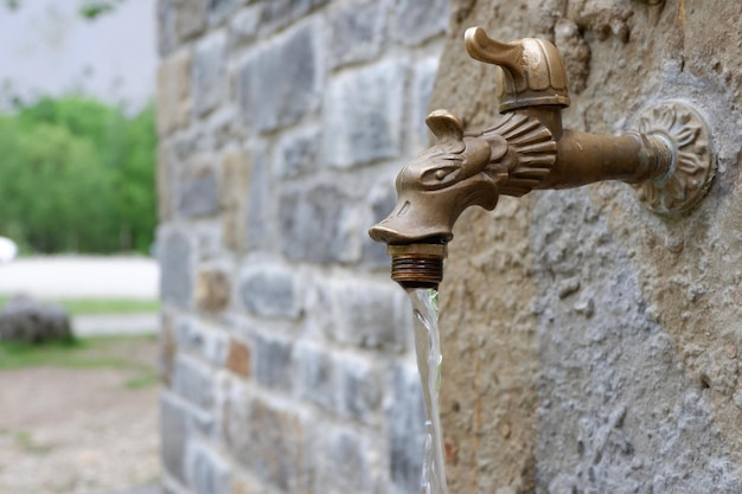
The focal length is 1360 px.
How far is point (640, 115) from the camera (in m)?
0.622
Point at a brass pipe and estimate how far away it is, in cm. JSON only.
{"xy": [532, 158], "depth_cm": 56.0}
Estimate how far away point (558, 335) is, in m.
0.679
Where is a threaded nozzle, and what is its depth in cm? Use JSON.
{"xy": [417, 264], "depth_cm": 53.1}
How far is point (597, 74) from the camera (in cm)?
65.5
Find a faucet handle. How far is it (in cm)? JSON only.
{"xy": [522, 70], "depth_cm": 56.8}
